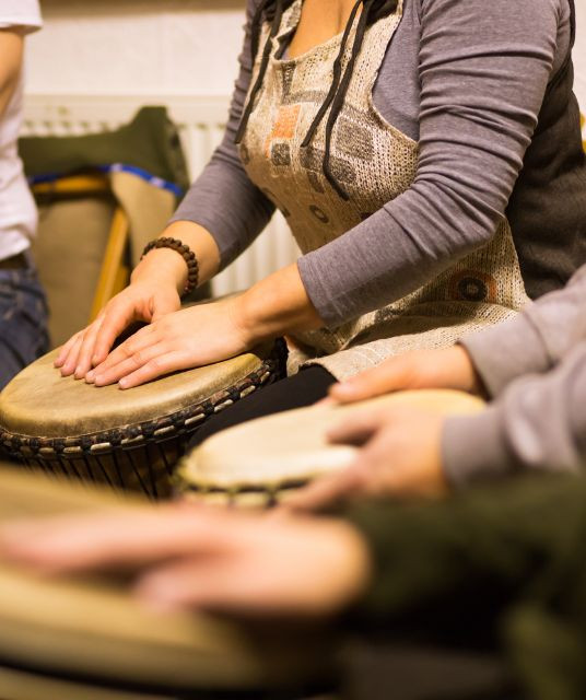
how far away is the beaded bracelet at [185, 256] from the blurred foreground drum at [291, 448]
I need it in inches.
around 20.9 in
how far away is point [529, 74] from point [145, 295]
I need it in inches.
around 19.4 in
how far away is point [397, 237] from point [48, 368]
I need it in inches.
around 16.6 in
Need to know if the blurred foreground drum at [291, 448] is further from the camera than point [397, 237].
no
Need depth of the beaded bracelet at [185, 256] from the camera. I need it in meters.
around 1.486 m
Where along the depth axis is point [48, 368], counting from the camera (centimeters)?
around 137.5 cm
